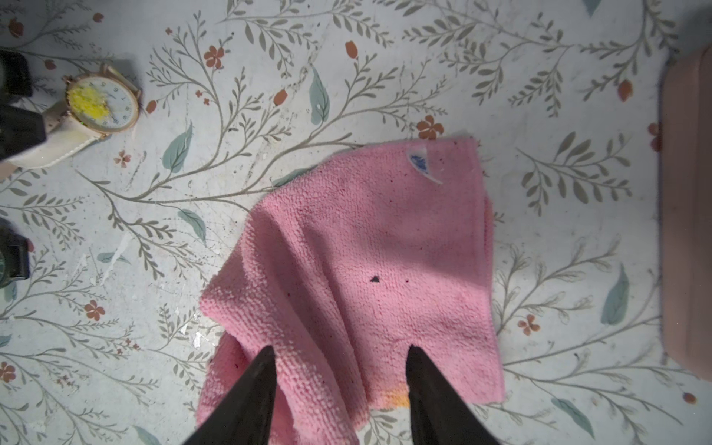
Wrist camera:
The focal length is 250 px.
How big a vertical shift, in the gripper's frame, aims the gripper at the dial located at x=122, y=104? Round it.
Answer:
Up: 3 inches
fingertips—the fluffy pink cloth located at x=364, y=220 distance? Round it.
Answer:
3 inches
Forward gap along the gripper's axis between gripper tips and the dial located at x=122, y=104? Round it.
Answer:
4 inches
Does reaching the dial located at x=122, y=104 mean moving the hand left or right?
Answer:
Left
